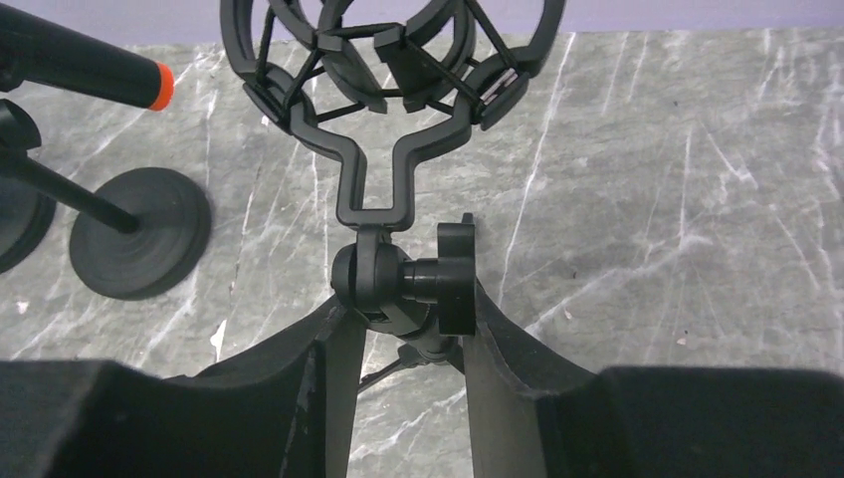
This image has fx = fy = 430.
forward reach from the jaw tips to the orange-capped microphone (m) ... 0.138
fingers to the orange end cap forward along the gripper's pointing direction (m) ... 0.179
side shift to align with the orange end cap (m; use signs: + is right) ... -0.169
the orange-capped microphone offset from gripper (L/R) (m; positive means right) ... -0.196
